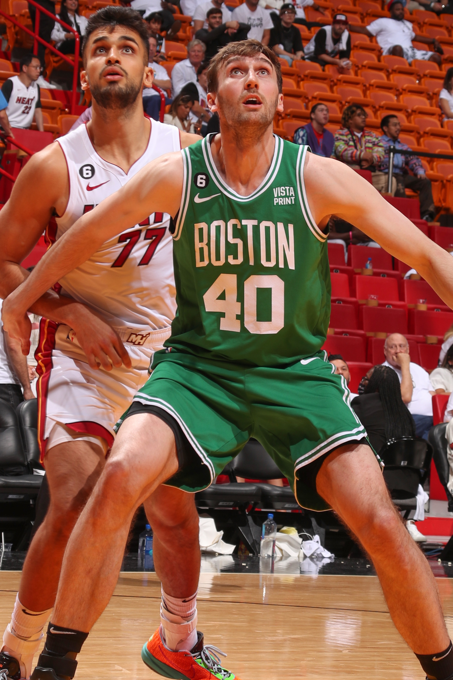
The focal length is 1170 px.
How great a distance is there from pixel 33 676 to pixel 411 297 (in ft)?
34.3

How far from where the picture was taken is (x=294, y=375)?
3.00 meters

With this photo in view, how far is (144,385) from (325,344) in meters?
7.82

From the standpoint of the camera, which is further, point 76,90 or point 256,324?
point 76,90

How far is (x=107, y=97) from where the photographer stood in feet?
11.3

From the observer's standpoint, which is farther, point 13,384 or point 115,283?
point 13,384

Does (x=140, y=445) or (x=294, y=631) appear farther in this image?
(x=294, y=631)

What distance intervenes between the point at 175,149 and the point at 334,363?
564 cm

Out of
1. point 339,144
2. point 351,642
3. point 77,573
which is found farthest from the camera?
point 339,144

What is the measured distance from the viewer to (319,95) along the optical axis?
15.4 meters

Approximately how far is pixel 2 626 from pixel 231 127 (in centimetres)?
253

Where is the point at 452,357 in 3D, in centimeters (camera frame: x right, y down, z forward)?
(208, 16, 1074)

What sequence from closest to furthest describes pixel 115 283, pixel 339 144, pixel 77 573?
1. pixel 77 573
2. pixel 115 283
3. pixel 339 144

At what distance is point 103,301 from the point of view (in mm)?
3513

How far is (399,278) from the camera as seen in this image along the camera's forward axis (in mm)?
13019

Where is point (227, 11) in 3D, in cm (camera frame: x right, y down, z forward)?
(1, -451, 1612)

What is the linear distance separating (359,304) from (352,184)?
29.6 feet

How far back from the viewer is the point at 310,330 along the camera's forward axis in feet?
10.1

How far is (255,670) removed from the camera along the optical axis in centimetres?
404

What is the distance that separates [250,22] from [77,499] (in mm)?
13481

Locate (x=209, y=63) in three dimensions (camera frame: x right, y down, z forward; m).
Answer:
(-0.05, -0.79, 3.35)

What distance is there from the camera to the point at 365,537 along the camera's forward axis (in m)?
2.80

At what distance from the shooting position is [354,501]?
2.80 m
